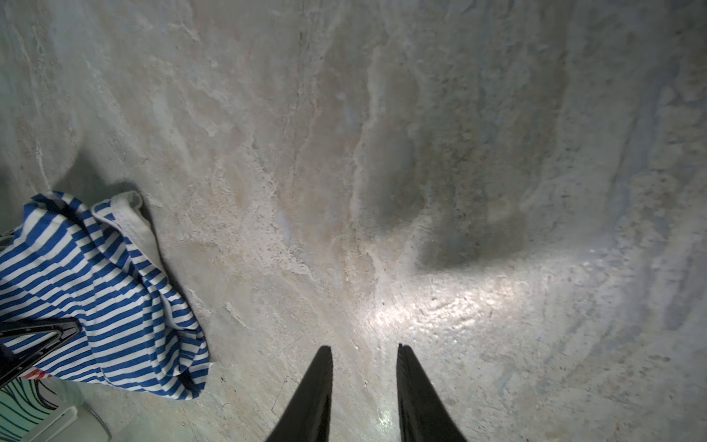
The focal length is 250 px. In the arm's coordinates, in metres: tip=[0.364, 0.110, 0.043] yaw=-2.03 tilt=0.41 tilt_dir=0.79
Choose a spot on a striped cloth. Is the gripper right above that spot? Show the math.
Striped cloth: at (82, 267)
Going straight down, the gripper lands at: (387, 299)
Error right in the image ≈ -0.238 m
Error up in the image ≈ -0.021 m (measured parallel to the ground, though from here the point appears above the landing spot)
Image right, in the arm's axes = (cos(yaw), sin(yaw)) = (cos(-2.03), sin(-2.03)) = (-0.443, -0.896)
Image up, in the arm's axes = (-sin(yaw), cos(yaw)) = (0.896, -0.443)
Move = error right × image right + error up × image up = -0.238 × (-0.443, -0.896) + (-0.021) × (0.896, -0.443) = (0.087, 0.223) m
Goal = tip + move = (0.364, 0.110) + (0.087, 0.223) = (0.451, 0.333) m
Length of the move = √(0.087² + 0.223²) = 0.239 m
Lined up (within 0.02 m)? 0.239 ≥ 0.02, so no
